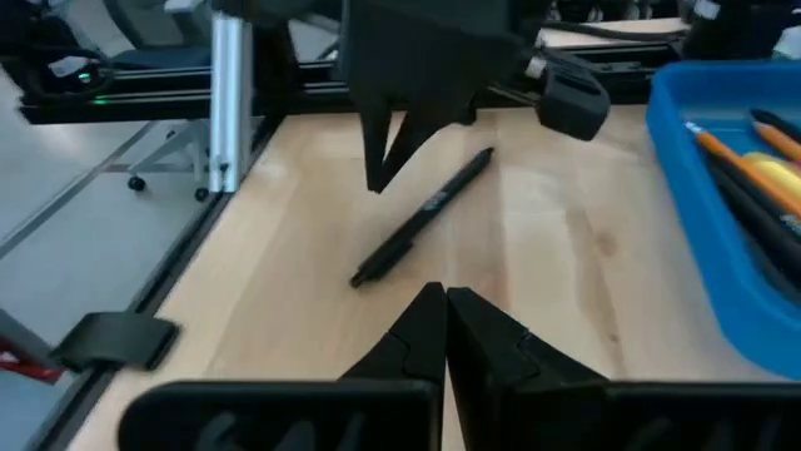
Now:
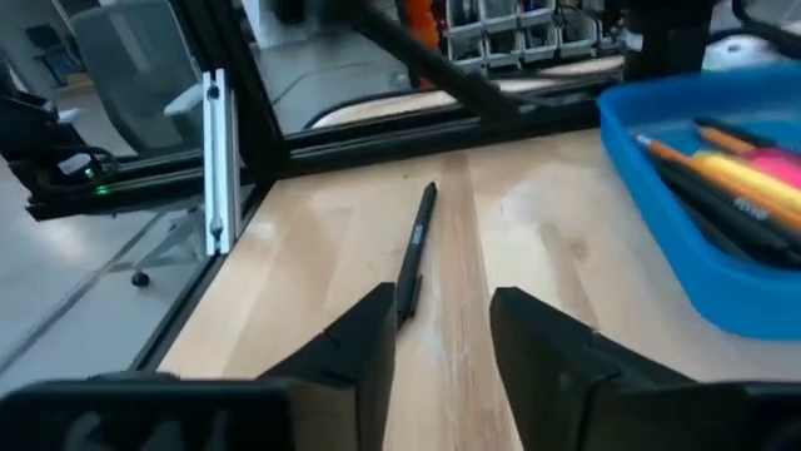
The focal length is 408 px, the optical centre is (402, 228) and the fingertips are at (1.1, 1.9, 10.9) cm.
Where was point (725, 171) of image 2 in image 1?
[777, 178]
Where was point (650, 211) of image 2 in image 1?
[689, 212]
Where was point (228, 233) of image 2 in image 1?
[234, 171]
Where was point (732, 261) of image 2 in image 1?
[770, 290]
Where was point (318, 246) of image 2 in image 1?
[331, 195]
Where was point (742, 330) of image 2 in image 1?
[769, 364]
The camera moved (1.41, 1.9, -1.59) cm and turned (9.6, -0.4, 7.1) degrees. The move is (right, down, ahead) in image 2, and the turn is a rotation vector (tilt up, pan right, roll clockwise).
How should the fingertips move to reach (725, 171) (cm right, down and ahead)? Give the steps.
In image 1: (777, 178)
Lens distortion: small
Corrected for the turn = (777, 178) rotated by (-9.6, 0.4, -7.1) degrees = (772, 201)
Disparity in x = 772 - 725 = 47 px
Pixels from centre = 772 - 402 = 370 px
Depth = (focal length * move right - pixels from centre * move ahead) / disparity = (408 * 1.41 - 370 * (-1.59)) / 47 = (575.28 - (-588.3)) / 47 = 1163.58 / 47 = 24.8 cm
Right of the camera: about 19.9 cm
Down from the camera: about -3.5 cm
From the fingertips = (right, down, depth) - fingertips = (19.9, -3.5, 24.8) - (1.1, 1.9, 10.9) = (18.8, -5.4, 13.9) cm
If I closed now, would that point be between the fingertips? no
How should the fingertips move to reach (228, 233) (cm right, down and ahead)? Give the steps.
In image 1: (234, 171)
Lens distortion: small
Corrected for the turn = (234, 171) rotated by (-9.6, 0.4, -7.1) degrees = (237, 260)
Disparity in y = 260 - 233 = 27 px
Pixels from centre = 260 - 228 = 32 px
Depth = (focal length * move down - pixels from centre * move ahead) / disparity = (408 * 1.9 - 32 * (-1.59)) / 27 = (775.2 - (-50.88)) / 27 = 826.08 / 27 = 30.6 cm
Right of the camera = (x - centre x) * depth / focal length = (228 - 402) * 30.6 / 408 = -13.1 cm
Down from the camera = (y - centre y) * depth / focal length = (233 - 228) * 30.6 / 408 = 0.4 cm
From the fingertips = (right, down, depth) - fingertips = (-13.1, 0.4, 30.6) - (1.1, 1.9, 10.9) = (-14.2, -1.5, 19.7) cm
If I closed now, would that point be between the fingertips? no
